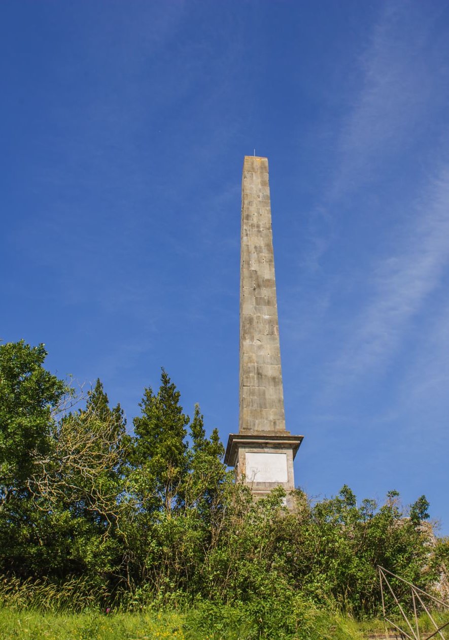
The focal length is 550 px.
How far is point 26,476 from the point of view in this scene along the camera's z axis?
9.96 metres

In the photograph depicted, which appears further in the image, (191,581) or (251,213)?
(251,213)

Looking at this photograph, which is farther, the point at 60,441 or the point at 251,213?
the point at 251,213

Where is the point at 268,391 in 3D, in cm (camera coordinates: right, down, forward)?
(101, 164, 1278)

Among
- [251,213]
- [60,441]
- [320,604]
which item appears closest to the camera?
[320,604]

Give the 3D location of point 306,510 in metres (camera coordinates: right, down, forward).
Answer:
(1.51, 3.49, 10.16)

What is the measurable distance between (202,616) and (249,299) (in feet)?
25.6

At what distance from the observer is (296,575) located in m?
9.59

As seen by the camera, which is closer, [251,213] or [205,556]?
[205,556]

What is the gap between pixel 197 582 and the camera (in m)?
9.28

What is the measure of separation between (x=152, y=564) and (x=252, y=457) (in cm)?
317

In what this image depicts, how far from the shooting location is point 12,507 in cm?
1005

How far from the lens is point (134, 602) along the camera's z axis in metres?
8.55

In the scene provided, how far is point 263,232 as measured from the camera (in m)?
15.1

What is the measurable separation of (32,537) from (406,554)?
22.1 feet

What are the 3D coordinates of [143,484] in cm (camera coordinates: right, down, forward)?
(-152, 308, 1034)

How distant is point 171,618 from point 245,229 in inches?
397

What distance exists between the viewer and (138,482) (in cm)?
1045

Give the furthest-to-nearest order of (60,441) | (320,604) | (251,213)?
(251,213) > (60,441) > (320,604)

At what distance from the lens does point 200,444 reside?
18.9m

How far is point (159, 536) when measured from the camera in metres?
9.44

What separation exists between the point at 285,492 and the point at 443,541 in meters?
8.12

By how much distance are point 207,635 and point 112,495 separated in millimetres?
3778
